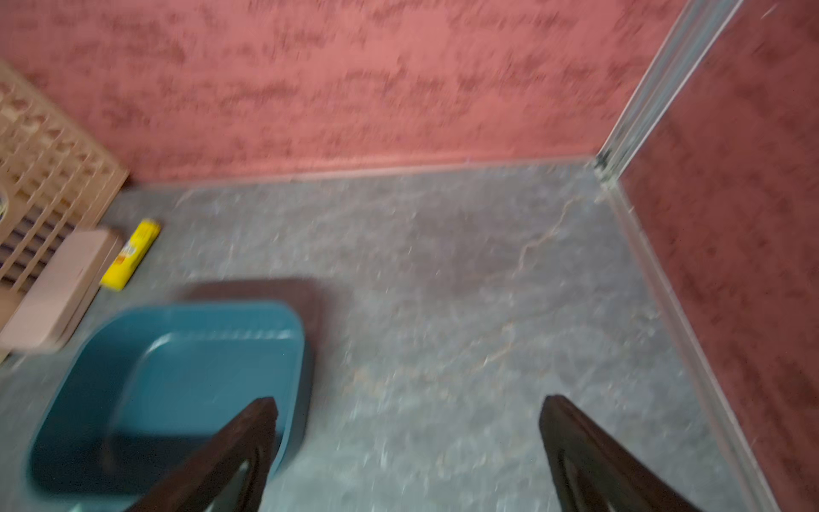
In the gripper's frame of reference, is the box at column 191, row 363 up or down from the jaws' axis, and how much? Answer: 18.0 centimetres down
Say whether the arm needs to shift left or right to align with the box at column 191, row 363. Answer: left
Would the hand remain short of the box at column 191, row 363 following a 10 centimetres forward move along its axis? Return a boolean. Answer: true
